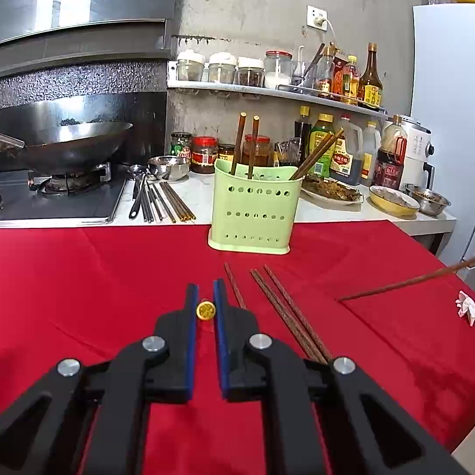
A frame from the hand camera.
### If the red cloth @ x=71, y=281 were slid to the wok, which way would it move in the image, down or up?
up

### Compared with the wok, is the green holder @ x=253, y=211 on the right or the left in the picture?
right

### Left or right: which way does the red cloth @ x=71, y=281 travel to reach the green holder @ x=253, y=211 in this shot?
right

### Is the green holder @ x=253, y=211 broader than 17 cm?
Nope

